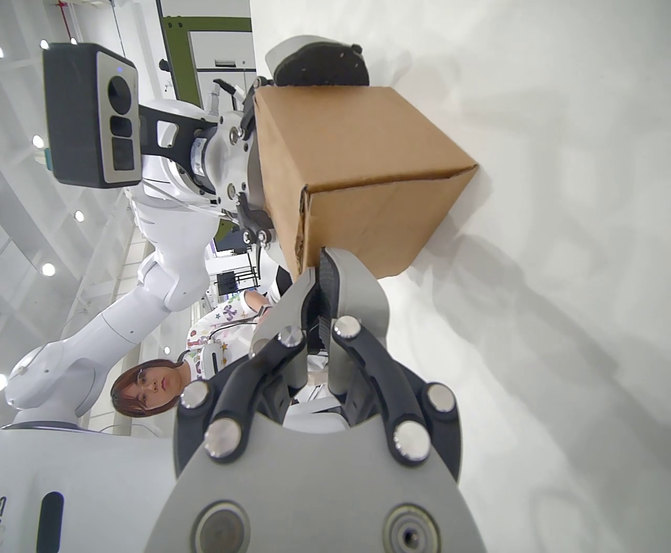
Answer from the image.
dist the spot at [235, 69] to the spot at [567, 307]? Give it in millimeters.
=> 1526
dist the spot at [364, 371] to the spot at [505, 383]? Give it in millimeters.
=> 97
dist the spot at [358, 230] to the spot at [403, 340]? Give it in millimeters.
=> 131
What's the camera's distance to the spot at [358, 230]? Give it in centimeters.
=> 11
